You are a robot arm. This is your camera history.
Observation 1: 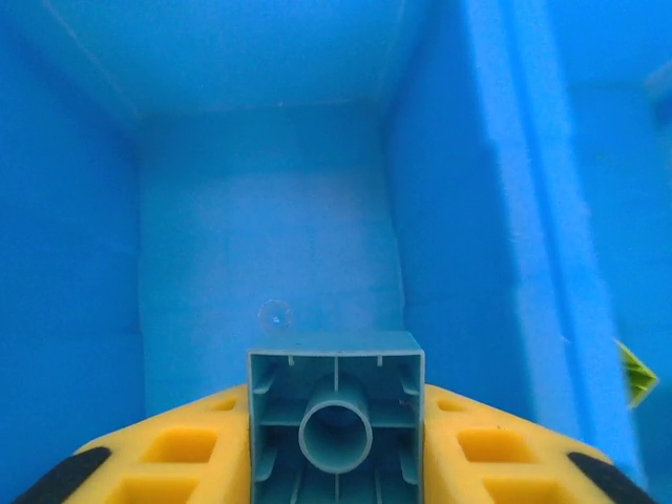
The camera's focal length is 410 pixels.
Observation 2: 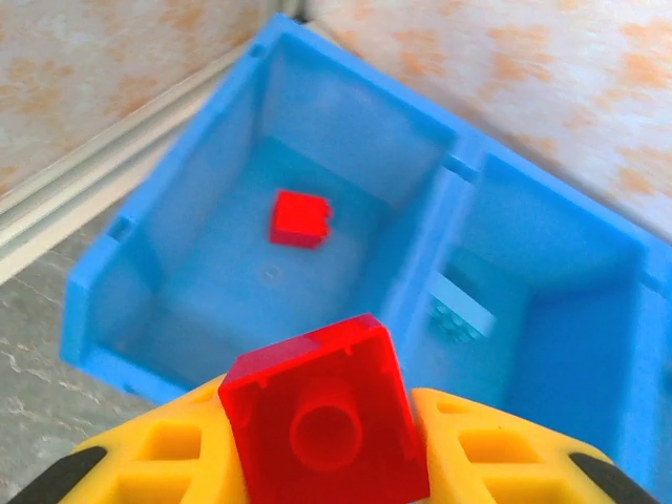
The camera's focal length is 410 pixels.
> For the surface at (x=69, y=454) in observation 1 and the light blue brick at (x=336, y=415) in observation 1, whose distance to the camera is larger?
light blue brick at (x=336, y=415) in observation 1
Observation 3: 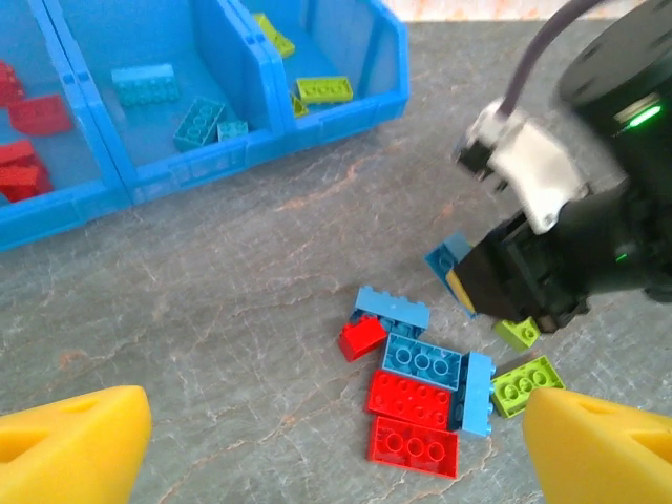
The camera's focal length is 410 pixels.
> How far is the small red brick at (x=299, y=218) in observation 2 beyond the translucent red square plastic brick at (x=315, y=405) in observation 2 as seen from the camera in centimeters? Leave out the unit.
23.5
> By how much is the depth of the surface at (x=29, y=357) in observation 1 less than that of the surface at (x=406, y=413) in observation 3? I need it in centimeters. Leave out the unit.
20.5
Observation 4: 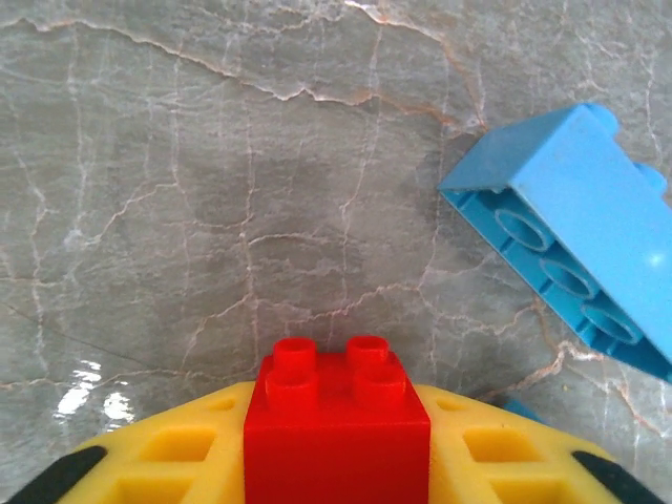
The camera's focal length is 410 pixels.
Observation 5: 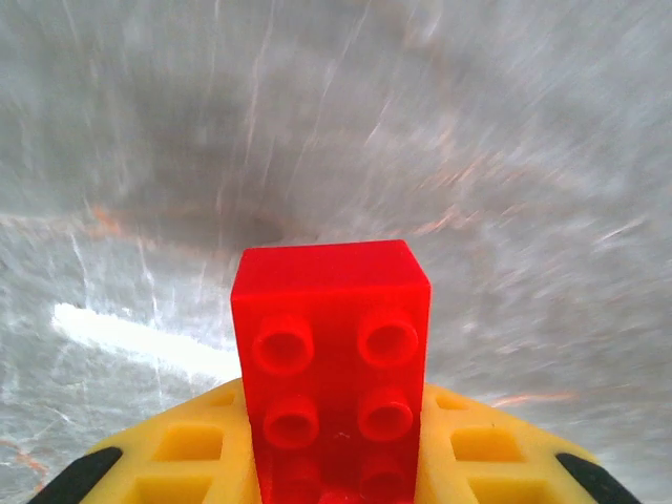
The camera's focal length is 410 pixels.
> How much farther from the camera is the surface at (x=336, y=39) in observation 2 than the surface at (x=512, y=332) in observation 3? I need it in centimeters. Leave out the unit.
7.3
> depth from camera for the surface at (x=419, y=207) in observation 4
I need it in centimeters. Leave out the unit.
10.0
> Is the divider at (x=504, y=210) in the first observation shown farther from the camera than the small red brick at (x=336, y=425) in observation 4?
Yes
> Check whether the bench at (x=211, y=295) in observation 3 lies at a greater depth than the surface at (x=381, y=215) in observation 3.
No
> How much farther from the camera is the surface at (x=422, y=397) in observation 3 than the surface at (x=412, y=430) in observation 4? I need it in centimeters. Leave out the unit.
25.9
